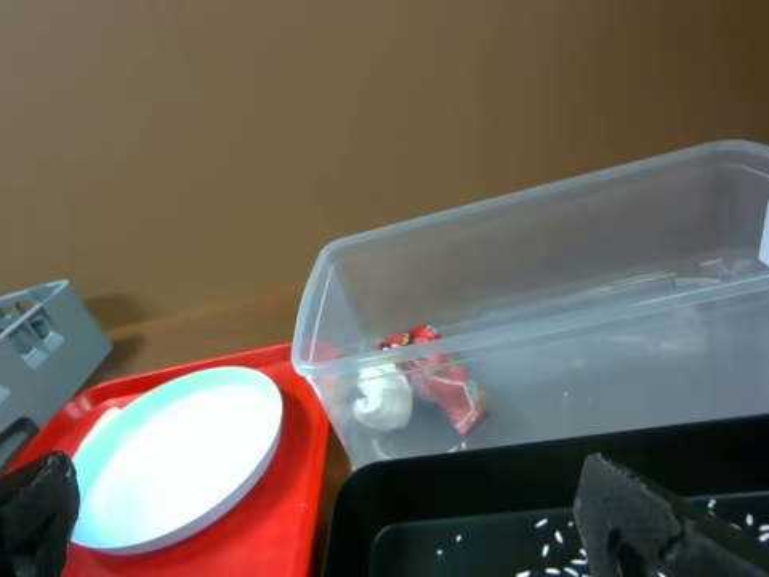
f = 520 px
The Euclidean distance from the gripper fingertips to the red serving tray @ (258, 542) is ten inches.
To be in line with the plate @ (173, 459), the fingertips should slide five inches to the left.
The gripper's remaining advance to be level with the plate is ten inches.
